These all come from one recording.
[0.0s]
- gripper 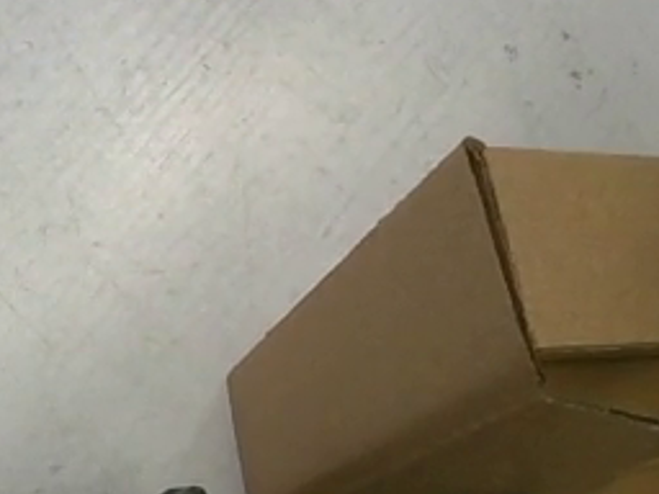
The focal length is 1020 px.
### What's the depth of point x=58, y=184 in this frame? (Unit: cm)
17.7 cm

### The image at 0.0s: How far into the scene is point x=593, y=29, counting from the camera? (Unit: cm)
24.7 cm

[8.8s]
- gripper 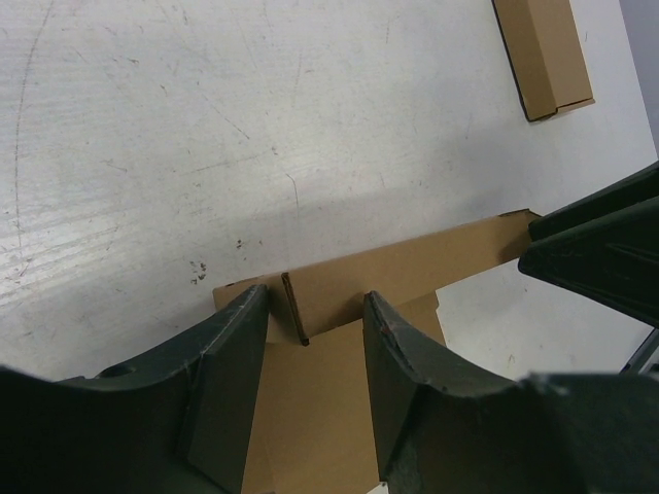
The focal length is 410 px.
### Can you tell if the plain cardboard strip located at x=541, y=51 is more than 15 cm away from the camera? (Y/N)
Y

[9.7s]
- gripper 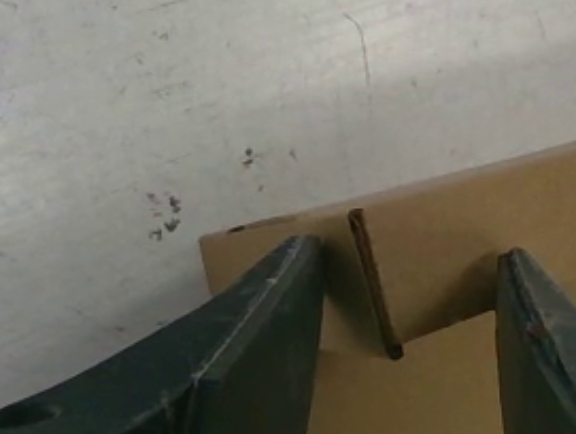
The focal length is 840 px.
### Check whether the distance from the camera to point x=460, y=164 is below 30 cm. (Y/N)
Y

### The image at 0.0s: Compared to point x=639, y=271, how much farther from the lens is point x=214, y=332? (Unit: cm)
6.4 cm

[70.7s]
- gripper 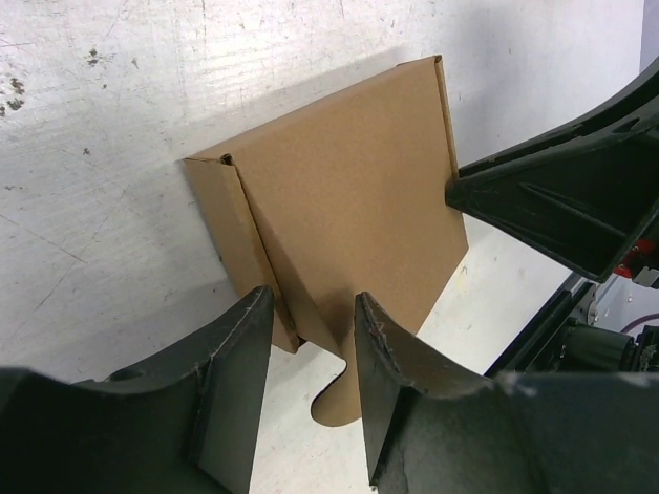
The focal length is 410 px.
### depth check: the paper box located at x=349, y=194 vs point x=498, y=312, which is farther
point x=498, y=312

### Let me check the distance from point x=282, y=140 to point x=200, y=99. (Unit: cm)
3.7 cm

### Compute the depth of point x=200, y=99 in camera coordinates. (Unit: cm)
14.8 cm

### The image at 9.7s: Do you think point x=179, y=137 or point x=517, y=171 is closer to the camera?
point x=517, y=171

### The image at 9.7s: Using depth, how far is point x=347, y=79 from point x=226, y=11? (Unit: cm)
3.8 cm

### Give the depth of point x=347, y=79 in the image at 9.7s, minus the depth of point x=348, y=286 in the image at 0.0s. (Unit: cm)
9.7 cm

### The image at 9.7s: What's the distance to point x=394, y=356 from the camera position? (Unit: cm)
14.0 cm

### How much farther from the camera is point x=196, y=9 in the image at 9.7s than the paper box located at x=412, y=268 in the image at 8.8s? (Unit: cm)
4.6 cm

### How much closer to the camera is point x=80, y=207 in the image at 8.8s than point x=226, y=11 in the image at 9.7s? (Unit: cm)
4.2 cm

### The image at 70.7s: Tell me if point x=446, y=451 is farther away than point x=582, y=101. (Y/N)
N

